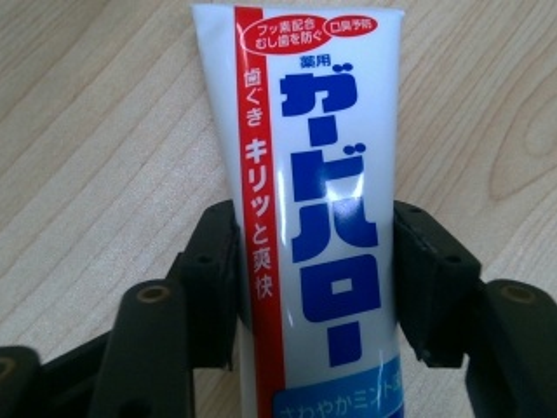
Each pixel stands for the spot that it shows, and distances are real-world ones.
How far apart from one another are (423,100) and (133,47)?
9.1cm

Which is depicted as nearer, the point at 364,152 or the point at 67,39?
the point at 364,152

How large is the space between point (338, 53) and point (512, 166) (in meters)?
0.077

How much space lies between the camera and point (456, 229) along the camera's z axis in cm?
11.9

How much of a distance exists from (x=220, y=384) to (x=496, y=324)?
0.242ft

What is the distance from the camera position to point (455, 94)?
12.2 centimetres

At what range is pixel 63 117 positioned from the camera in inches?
4.29

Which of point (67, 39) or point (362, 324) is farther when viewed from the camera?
point (67, 39)

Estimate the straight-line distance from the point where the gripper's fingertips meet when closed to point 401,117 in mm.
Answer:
44

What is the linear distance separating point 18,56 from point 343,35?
9.4 cm

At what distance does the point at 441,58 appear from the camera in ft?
0.399

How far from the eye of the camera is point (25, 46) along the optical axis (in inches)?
4.28

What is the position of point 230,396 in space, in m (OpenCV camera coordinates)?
(-0.014, 0.053, 0.105)

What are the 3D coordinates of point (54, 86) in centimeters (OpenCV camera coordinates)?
(-6.6, -3.6, 10.9)

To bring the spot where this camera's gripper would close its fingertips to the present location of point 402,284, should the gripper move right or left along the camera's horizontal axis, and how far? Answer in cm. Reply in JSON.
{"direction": "right", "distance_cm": 1.8}

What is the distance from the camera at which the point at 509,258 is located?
4.76 inches

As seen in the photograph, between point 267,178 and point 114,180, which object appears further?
point 114,180

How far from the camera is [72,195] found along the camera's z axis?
0.108 m

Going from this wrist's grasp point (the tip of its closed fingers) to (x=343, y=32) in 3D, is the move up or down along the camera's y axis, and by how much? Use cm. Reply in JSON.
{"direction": "up", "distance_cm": 4.1}

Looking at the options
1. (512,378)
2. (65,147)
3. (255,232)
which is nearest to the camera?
(512,378)

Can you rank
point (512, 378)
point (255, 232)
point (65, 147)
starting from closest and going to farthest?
point (512, 378), point (255, 232), point (65, 147)

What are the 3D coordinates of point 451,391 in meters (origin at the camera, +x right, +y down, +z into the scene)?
(0.053, 0.056, 0.117)

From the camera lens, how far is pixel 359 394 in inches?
2.77

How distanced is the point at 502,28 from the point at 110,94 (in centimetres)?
12.7

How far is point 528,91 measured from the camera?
0.124 metres

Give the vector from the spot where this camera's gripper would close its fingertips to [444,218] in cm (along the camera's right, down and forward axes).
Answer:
(4.4, 0.1, 0.7)

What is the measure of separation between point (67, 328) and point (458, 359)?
0.101 metres
